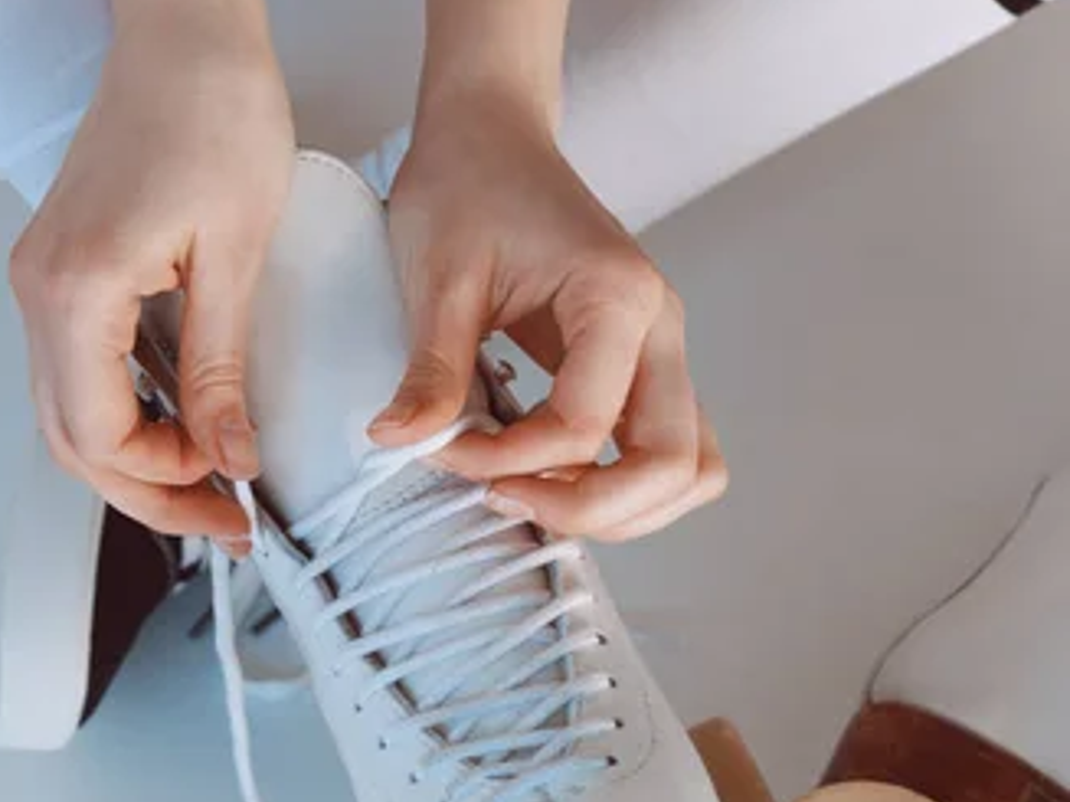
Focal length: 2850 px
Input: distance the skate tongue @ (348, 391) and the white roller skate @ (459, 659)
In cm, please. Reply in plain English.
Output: Straight-line distance, the skate tongue @ (348, 391) to the white roller skate @ (459, 659): 8.0 cm.
